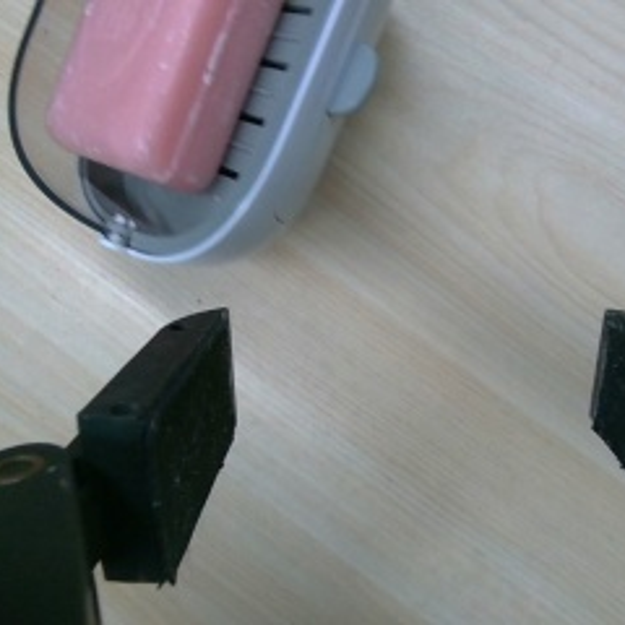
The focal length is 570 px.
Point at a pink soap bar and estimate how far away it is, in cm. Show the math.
Location: (154, 84)
Endpoints: (76, 39), (242, 101)
Size in pixels = sqrt((242 - 76)^2 + (101 - 39)^2) = 177 px
Real size ≈ 4.8 cm
Distance = focal length * real size / size in pixels = 570 * 4.8 / 177 = 15.5 cm
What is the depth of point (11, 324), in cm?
21.5
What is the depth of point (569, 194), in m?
0.194
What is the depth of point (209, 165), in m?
0.155
